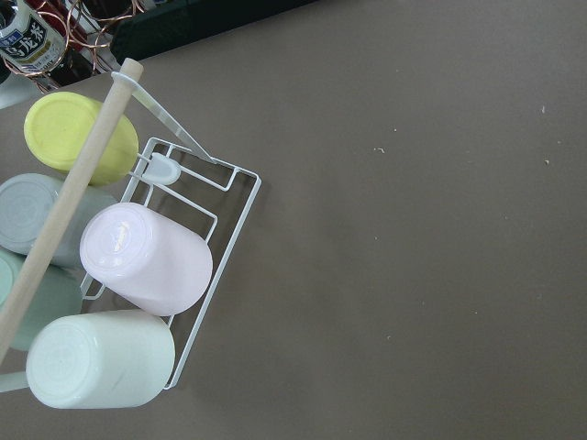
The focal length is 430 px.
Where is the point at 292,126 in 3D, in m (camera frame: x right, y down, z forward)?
(-0.002, -0.104, 0.458)

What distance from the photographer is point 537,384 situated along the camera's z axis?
379 mm

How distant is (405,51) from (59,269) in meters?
0.400

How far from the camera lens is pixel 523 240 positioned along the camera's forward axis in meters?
0.404

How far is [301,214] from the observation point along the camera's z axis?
438 millimetres

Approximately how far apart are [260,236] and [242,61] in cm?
20.1

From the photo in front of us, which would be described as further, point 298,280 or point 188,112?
point 188,112

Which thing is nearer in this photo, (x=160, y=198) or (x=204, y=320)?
(x=204, y=320)

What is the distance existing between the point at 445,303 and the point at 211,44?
14.95 inches

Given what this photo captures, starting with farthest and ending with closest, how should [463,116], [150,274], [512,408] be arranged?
[463,116], [512,408], [150,274]

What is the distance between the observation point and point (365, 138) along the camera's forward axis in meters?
0.445

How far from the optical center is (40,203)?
298 mm

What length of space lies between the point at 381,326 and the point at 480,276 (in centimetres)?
10.5

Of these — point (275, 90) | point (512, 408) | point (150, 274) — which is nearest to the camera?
point (150, 274)

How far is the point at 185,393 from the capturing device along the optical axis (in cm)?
41.8

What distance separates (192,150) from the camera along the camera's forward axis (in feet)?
1.417

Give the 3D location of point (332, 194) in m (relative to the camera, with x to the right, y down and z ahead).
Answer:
(0.040, -0.028, 0.438)

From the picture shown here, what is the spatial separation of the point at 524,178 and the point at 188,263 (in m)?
0.327

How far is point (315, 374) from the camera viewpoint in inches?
15.97

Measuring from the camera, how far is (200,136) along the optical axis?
1.544 feet

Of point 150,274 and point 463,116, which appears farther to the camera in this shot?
point 463,116

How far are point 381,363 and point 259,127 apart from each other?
0.271 metres

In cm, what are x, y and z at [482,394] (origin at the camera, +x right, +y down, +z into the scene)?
(17.0, 15.5, 38.3)
